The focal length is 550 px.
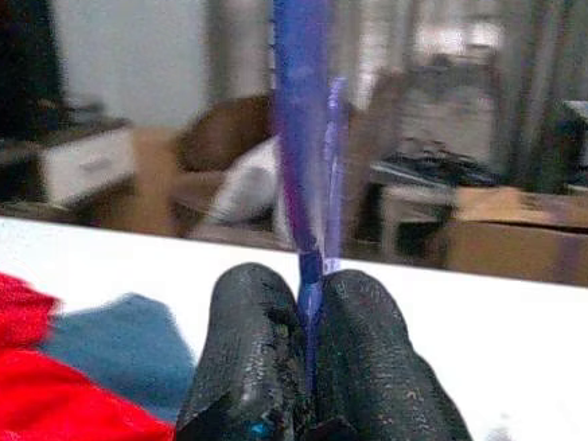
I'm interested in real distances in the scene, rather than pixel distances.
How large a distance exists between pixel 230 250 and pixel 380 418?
2.156ft

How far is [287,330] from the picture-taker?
0.08m

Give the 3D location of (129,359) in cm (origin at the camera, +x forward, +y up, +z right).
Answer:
(40.6, -10.8, -12.7)

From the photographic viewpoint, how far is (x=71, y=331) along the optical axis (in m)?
0.44

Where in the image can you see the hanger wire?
(302, 98)

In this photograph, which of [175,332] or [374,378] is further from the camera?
[175,332]

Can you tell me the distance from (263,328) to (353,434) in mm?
20

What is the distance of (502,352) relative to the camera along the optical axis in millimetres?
494

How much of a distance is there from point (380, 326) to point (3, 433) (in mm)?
213

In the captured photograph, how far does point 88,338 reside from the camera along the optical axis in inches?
17.03

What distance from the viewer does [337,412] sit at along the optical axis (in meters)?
0.07

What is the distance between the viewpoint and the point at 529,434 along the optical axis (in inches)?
13.24

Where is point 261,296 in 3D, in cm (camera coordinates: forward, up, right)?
(8.1, -1.2, -0.5)

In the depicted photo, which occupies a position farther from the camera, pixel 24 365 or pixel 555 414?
pixel 555 414

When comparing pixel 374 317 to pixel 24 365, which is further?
pixel 24 365

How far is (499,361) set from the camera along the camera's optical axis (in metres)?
0.48

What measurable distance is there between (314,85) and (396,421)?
4.2cm

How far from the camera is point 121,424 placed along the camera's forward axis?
10.48 inches
